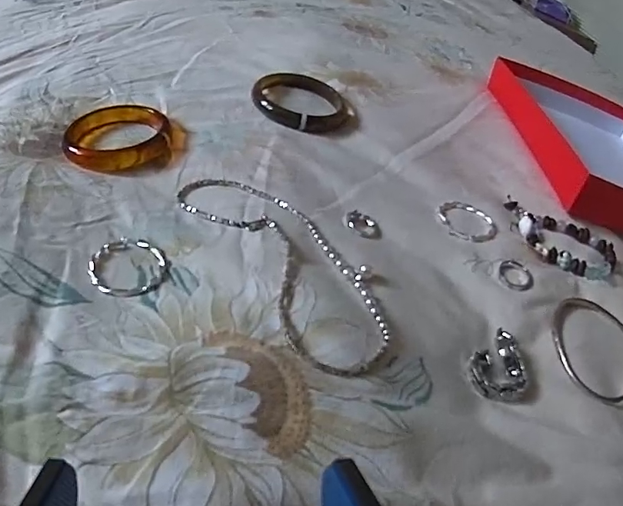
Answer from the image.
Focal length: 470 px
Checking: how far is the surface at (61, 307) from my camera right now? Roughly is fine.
190 millimetres
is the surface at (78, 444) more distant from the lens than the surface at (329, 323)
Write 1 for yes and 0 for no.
0
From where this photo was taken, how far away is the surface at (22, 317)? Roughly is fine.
179 millimetres
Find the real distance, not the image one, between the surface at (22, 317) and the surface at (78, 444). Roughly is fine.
72 millimetres
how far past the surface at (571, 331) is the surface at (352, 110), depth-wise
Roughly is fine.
130 millimetres
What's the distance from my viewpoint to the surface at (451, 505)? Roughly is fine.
158 millimetres
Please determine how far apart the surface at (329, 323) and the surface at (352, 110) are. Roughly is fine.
221 millimetres
